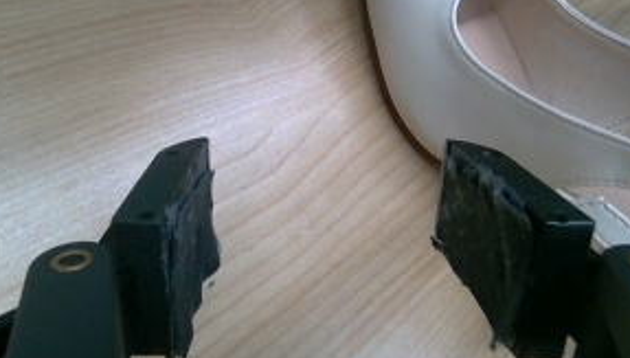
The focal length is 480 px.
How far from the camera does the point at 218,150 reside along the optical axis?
0.503 ft

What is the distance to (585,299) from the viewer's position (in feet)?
0.246

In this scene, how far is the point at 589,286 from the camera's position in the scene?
0.242 feet

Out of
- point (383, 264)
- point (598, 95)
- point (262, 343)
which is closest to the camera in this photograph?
point (262, 343)

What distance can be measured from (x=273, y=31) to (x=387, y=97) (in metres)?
0.053

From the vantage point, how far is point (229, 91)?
16.2cm

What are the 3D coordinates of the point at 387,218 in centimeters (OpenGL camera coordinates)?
(2.6, -1.4, -17.6)

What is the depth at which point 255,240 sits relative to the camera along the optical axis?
0.151m

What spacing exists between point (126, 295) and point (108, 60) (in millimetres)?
98

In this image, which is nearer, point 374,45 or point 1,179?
point 1,179

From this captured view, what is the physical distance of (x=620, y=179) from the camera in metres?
0.141

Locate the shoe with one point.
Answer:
[514, 71]

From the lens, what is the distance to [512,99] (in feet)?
0.509

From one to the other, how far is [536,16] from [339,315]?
0.477 feet

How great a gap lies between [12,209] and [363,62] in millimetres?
135

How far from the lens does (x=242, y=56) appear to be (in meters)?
0.168

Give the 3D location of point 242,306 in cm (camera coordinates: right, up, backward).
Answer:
(-2.2, -3.8, -14.3)

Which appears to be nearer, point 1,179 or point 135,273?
point 135,273
